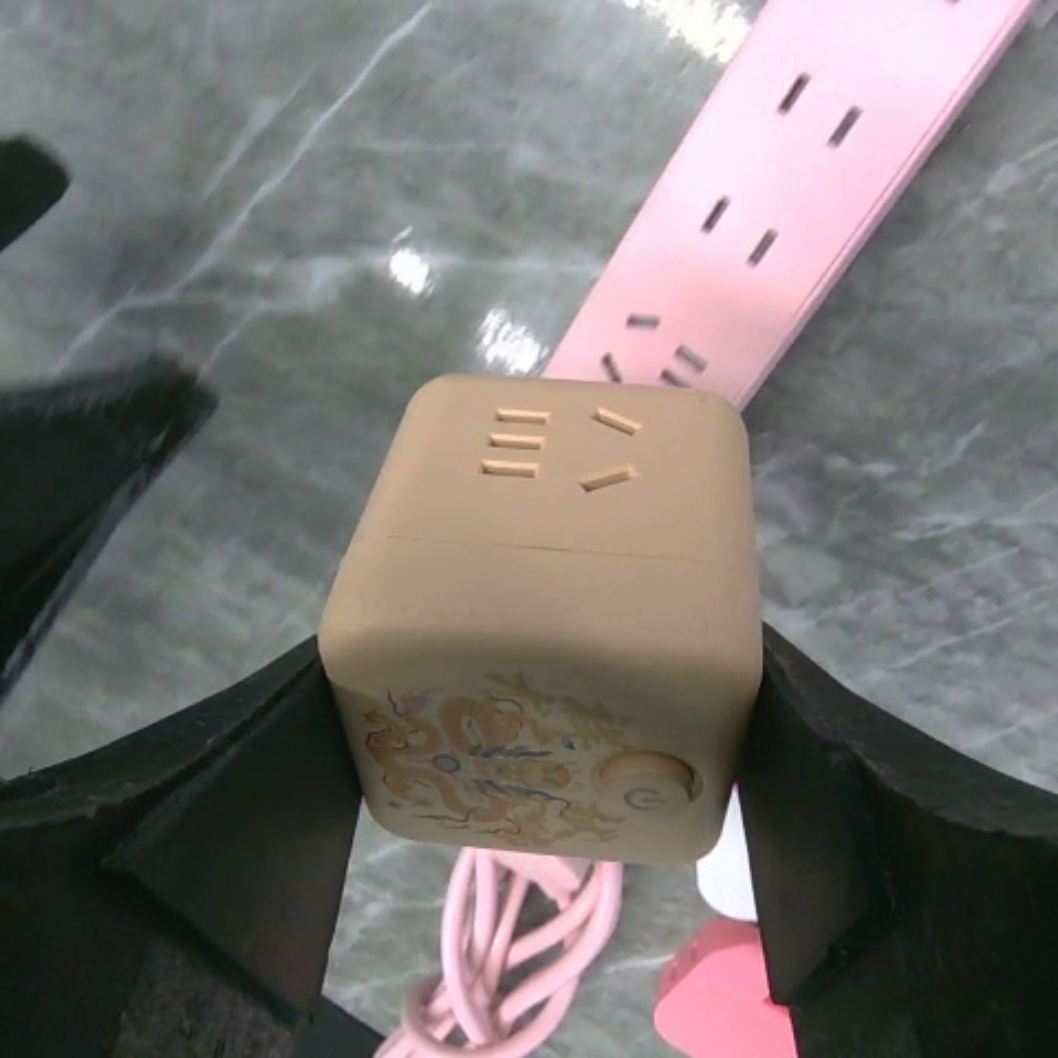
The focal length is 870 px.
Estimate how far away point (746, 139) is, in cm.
18.4
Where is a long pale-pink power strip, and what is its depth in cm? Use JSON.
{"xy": [836, 98], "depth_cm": 17.6}
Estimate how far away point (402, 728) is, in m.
0.115
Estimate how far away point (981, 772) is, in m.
0.083
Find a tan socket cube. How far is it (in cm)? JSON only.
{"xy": [543, 622], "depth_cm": 10.4}
